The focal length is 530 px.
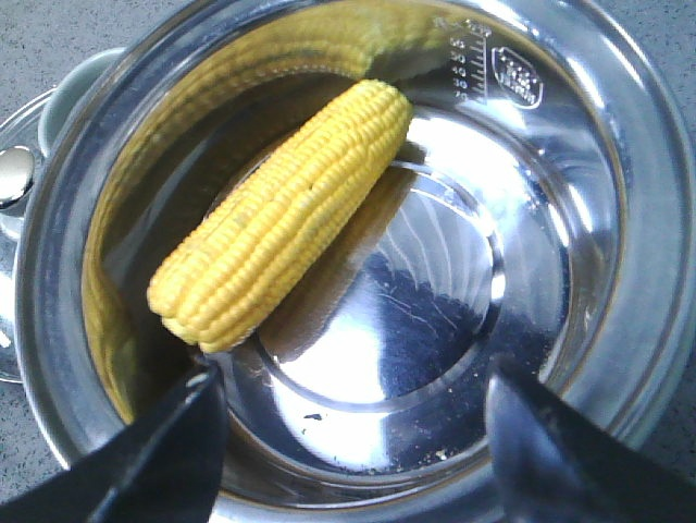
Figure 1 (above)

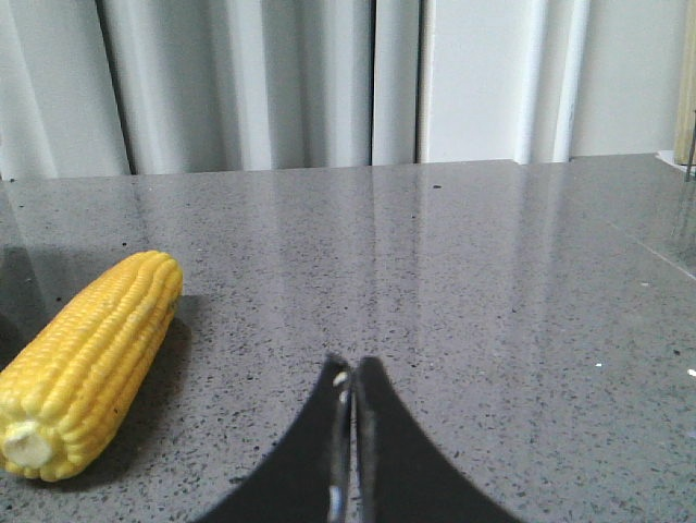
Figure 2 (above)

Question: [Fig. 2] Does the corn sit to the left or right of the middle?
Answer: left

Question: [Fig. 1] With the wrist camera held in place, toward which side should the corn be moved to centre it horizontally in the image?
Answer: right

